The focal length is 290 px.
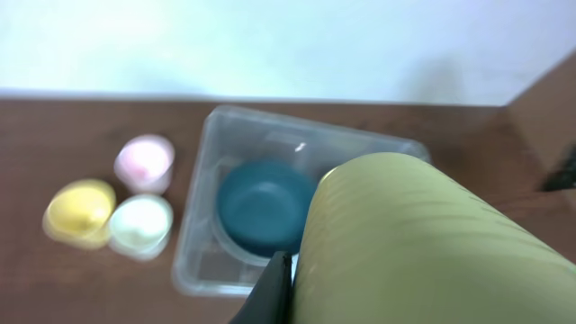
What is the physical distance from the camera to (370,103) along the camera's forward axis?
0.765 meters

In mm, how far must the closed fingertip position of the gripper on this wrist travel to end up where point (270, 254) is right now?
391

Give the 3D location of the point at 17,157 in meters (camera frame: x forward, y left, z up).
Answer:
(0.486, 0.458, 0.008)

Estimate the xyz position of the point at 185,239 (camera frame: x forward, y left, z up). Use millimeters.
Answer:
(357, 128, -95)

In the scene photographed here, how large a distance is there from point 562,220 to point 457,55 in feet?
1.637

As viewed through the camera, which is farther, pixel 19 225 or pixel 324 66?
pixel 324 66

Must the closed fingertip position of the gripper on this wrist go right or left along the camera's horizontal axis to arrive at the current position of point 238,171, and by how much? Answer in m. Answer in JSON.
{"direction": "left", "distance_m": 0.083}

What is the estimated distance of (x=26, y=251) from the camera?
1.386 ft

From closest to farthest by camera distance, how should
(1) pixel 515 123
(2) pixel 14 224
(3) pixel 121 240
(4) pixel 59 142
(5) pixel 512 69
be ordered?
(3) pixel 121 240 < (2) pixel 14 224 < (4) pixel 59 142 < (5) pixel 512 69 < (1) pixel 515 123

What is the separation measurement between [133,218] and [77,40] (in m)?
0.311

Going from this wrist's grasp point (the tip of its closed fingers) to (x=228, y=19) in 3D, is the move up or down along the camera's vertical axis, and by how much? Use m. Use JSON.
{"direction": "up", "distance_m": 0.273}

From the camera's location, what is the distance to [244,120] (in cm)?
47.8

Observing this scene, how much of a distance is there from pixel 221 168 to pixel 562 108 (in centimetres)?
89.6

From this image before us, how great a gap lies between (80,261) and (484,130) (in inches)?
39.16

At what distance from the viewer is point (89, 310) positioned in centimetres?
40.5

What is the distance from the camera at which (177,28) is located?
48.6cm

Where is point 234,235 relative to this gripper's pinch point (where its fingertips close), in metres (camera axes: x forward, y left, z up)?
(0.374, 0.088, -0.083)

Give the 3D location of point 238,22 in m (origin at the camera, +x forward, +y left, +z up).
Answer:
(0.494, 0.088, 0.238)

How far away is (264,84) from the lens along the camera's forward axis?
63.2 centimetres

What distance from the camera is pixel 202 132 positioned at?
0.600 meters

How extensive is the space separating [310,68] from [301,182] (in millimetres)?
263

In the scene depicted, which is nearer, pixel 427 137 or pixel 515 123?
pixel 427 137

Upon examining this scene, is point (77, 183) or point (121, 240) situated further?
point (77, 183)

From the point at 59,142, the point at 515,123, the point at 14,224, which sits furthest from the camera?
the point at 515,123

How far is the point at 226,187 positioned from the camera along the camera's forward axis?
18.63 inches

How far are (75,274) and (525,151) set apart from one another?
109.2 cm

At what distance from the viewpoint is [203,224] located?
0.498 metres
